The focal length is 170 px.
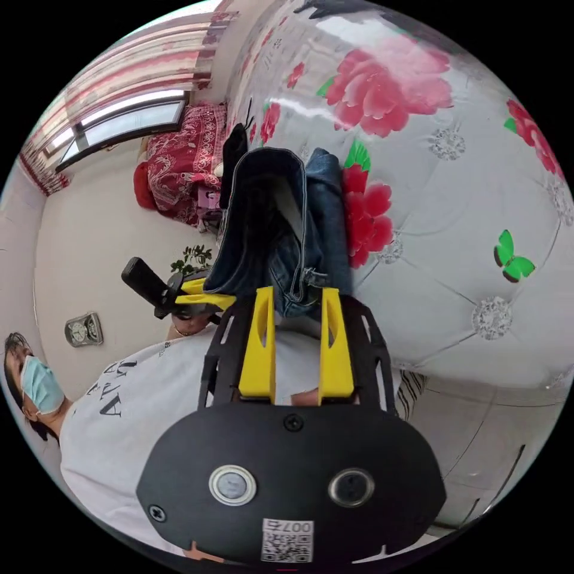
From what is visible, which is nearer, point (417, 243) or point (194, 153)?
point (417, 243)

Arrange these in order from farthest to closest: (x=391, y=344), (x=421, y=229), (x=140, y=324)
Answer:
(x=140, y=324)
(x=391, y=344)
(x=421, y=229)

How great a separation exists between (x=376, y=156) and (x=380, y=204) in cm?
6.6

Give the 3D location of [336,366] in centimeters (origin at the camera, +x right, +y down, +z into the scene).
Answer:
(2.2, 3.2, 6.7)

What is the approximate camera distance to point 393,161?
0.135 metres

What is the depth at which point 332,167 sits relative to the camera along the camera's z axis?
0.617 ft

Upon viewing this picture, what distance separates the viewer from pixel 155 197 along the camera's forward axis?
1.160 m

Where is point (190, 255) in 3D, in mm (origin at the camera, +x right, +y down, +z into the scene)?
(-698, -270, 1102)

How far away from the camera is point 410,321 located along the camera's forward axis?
16.1 centimetres

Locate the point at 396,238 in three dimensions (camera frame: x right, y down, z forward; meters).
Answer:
(0.128, -0.062, 0.163)

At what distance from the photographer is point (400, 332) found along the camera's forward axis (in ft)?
0.574

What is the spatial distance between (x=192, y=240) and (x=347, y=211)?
1834 mm

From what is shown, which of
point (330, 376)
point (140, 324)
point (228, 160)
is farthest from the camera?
point (140, 324)

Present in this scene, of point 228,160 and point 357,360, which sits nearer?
point 357,360

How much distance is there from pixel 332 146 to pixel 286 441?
338 mm

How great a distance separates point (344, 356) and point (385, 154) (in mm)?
227

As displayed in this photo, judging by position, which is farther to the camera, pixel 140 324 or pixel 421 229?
pixel 140 324

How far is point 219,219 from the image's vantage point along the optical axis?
1.400 m

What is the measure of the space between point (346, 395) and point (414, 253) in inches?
6.56

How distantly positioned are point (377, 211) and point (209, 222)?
163.0 centimetres

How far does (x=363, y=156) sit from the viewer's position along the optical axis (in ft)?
0.551

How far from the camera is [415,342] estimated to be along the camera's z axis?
0.157 metres

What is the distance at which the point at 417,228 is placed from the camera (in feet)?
0.448
